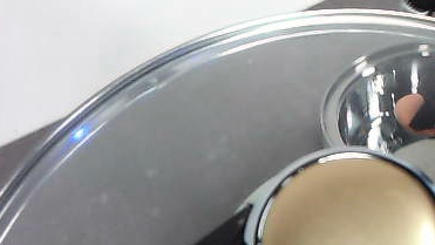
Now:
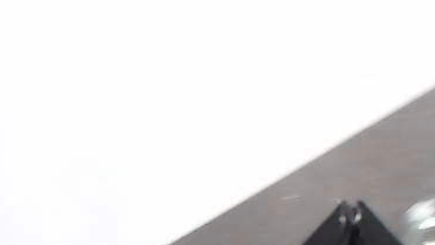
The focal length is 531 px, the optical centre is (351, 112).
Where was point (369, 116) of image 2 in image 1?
out of view
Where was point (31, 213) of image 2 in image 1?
out of view
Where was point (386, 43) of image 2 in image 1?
out of view
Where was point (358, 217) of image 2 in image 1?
on the gripper
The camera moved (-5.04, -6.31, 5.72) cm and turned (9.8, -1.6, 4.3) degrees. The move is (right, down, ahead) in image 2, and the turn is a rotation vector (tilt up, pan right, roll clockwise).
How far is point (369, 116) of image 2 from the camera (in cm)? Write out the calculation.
Same point in image 1: out of view, so can't triangulate
Depth by eye ~ 95.1 cm
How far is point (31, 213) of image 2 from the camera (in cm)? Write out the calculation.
Same point in image 1: out of view, so can't triangulate
Depth by eye ~ 65.6 cm
